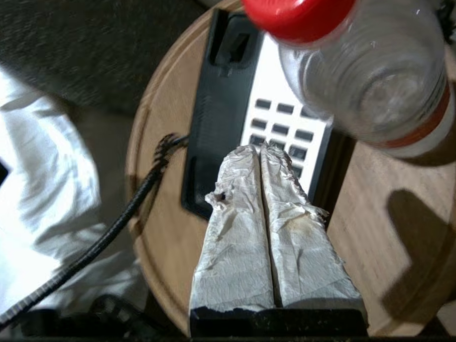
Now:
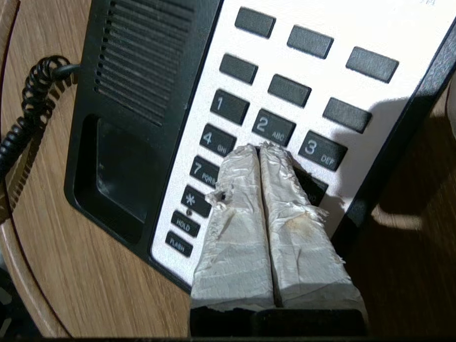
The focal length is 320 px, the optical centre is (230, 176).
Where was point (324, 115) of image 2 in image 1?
[295, 137]
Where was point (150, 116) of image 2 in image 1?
[222, 152]
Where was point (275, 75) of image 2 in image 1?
[274, 123]
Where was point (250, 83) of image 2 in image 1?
[264, 129]
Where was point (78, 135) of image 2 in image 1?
[188, 169]
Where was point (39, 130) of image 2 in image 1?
[160, 176]
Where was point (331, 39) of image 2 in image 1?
[293, 106]
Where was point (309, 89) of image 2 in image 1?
[288, 127]
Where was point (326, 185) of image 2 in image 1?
[302, 168]
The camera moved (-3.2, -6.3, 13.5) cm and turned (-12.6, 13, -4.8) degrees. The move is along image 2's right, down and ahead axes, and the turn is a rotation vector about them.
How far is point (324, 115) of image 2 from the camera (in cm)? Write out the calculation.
In image 1: (295, 137)
Lens distortion: small
Corrected for the turn = (295, 137) rotated by (12.6, -13, 4.8) degrees = (229, 67)
Shift in x = 229 − 324 = -95 px
Pixels from centre = 229 − 230 = -1 px
Depth = (focal length × move right − pixels from centre × move ahead) / shift = (320 × (-3.2) − (-1) × 13.5) / (-95) = (-1024 − (-13.5)) / (-95) = -1010.5 / (-95) = 10.6 cm
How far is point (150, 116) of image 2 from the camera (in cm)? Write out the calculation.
In image 1: (222, 152)
Lens distortion: small
Corrected for the turn = (222, 152) rotated by (12.6, -13, 4.8) degrees = (151, 73)
Shift in y = 73 − 116 = -43 px
Pixels from centre = 73 − 176 = -103 px
Depth = (focal length × move down − pixels from centre × move ahead) / shift = (320 × (-6.3) − (-103) × 13.5) / (-43) = (-2016 − (-1390.5)) / (-43) = -625.5 / (-43) = 14.5 cm
